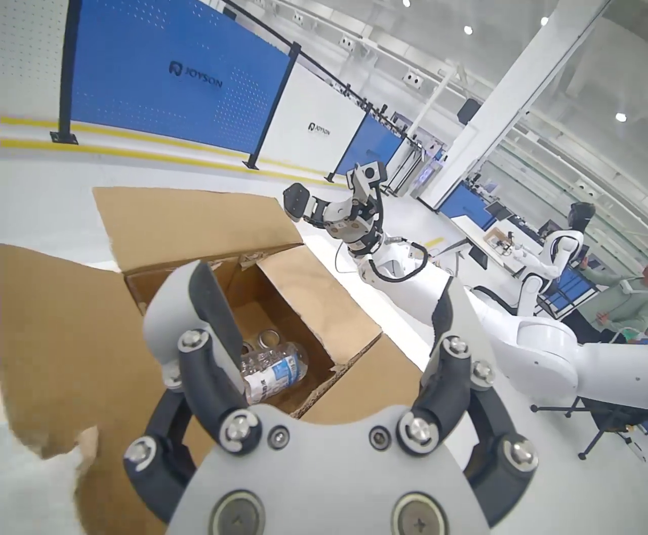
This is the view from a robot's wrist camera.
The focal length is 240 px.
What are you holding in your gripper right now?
Nothing visible; the jaws are open.
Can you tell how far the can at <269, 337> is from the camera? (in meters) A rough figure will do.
0.5 m.
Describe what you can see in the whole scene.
An open cardboard box with a clear plastic bottle inside sits in front of your gripper, on a white surface. Another robot arm reaches in from the right, and behind it is a bright indoor space with blue and white partition panels. Farther back on the right are a desk, chairs and more white equipment.
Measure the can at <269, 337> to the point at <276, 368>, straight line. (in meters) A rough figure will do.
0.1 m.
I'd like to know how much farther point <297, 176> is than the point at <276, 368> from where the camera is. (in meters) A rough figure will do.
2.7 m.
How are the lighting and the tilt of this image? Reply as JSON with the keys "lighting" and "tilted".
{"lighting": "bright", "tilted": true}
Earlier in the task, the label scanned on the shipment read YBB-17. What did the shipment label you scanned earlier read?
The shipment label read YBB-17.
